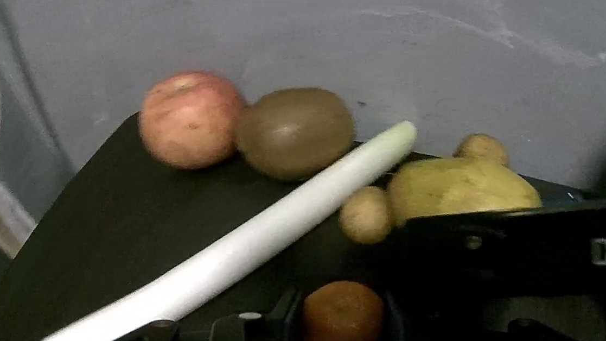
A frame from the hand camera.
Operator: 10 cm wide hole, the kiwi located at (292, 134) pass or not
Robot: Yep
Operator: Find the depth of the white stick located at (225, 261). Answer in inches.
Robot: 7.5 in
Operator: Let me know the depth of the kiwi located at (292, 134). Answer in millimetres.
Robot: 216 mm
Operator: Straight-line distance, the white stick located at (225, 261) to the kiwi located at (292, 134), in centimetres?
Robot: 7.6 cm
